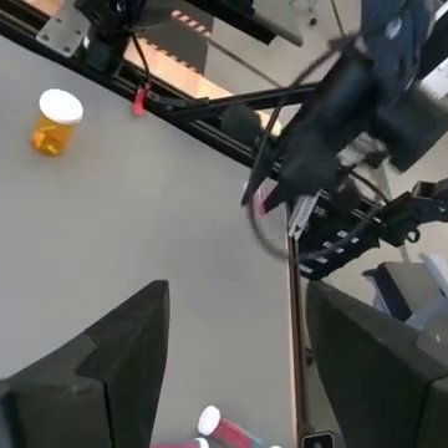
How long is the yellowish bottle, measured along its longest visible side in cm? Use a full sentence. The longest side of the yellowish bottle is approximately 8 cm.
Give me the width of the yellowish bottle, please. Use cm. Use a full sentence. The real-world width of the yellowish bottle is close to 4 cm.
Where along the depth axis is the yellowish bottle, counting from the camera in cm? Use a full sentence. The camera's distance to the yellowish bottle comes out to 43 cm.
